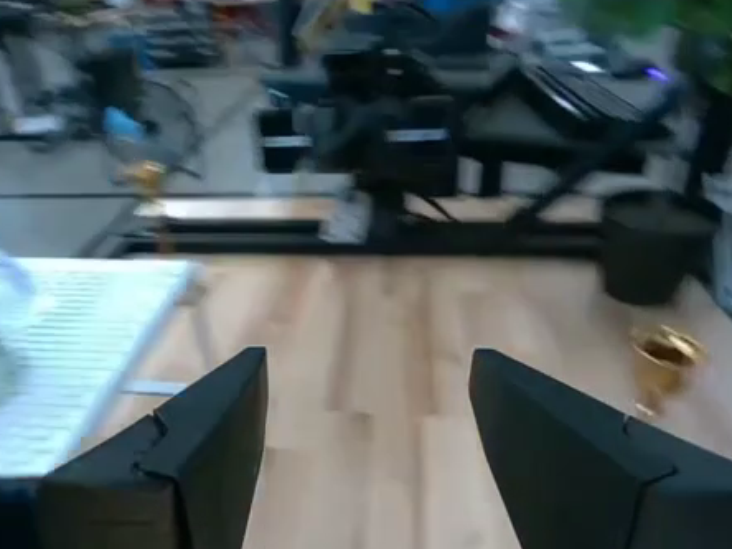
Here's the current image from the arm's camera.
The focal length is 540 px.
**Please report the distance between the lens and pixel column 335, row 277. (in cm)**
74.5 cm

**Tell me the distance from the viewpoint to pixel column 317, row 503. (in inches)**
17.3 in

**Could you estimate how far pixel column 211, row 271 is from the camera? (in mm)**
760 mm

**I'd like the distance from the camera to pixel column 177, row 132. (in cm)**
365.0 cm

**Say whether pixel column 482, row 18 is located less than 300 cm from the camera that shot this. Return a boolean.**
true

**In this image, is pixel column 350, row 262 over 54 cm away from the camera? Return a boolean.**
true

